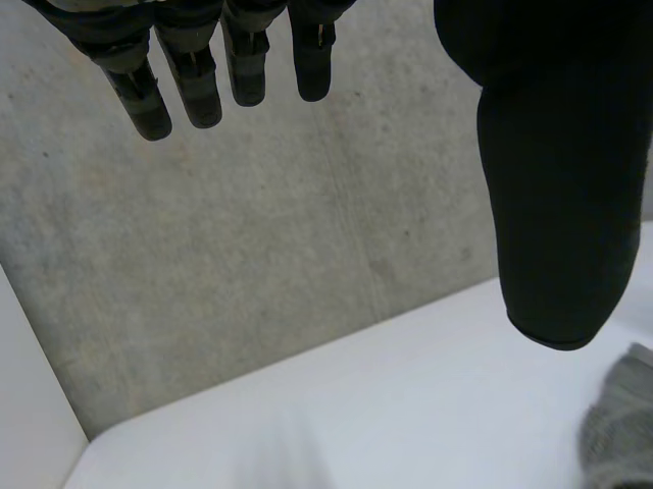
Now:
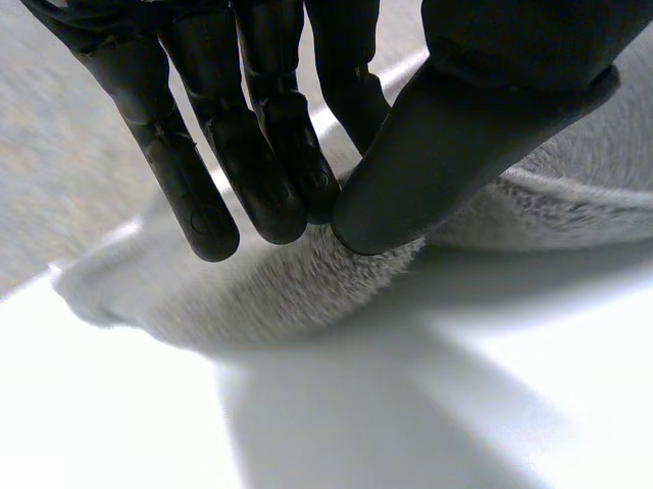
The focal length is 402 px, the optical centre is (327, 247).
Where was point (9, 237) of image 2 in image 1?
[176, 363]
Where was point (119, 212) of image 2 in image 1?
[257, 358]
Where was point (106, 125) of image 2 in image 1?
[267, 292]
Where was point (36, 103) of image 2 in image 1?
[225, 271]
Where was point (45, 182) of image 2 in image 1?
[213, 327]
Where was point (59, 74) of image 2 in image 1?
[246, 253]
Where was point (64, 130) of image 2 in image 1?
[237, 292]
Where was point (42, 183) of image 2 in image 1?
[210, 328]
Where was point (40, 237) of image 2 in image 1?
[196, 367]
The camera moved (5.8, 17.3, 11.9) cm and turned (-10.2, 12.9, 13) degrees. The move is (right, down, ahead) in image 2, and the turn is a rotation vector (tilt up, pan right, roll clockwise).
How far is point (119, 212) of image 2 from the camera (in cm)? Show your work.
Match in image 1: (257, 358)
Lens distortion: small
Without the rotation = (257, 358) rotated by (10.2, -12.9, -13) degrees = (183, 312)
Parallax in y = 312 − 212 = 100 px
Pixels from centre = 312 − 247 = 65 px
Depth = (focal length × move down − pixels from centre × move ahead) ÷ parallax = (402 × 17.3 − 65 × 11.9) ÷ 100 = (6954.6 − 773.5) ÷ 100 = 6181.1 ÷ 100 = 61.8 cm
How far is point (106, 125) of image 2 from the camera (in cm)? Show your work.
Match in image 1: (267, 292)
Lens distortion: small
Without the rotation = (267, 292) rotated by (10.2, -12.9, -13) degrees = (175, 245)
Parallax in y = 245 − 125 = 120 px
Pixels from centre = 245 − 247 = -2 px
Depth = (focal length × move down − pixels from centre × move ahead) ÷ parallax = (402 × 17.3 − (-2) × 11.9) ÷ 120 = (6954.6 − (-23.8)) ÷ 120 = 6978.4 ÷ 120 = 58.2 cm
